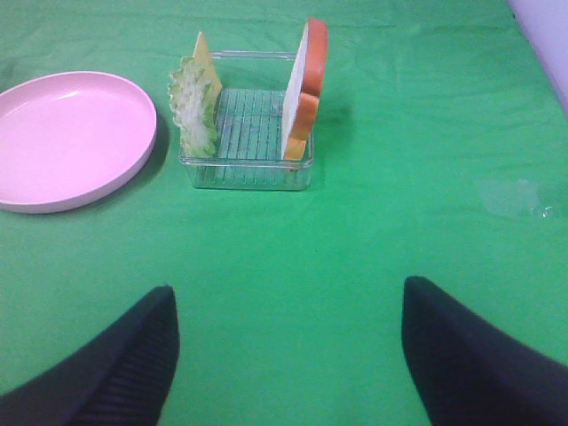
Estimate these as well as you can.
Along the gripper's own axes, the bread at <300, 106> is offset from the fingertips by one inch to the right, zero inches up and thirteen inches forward.
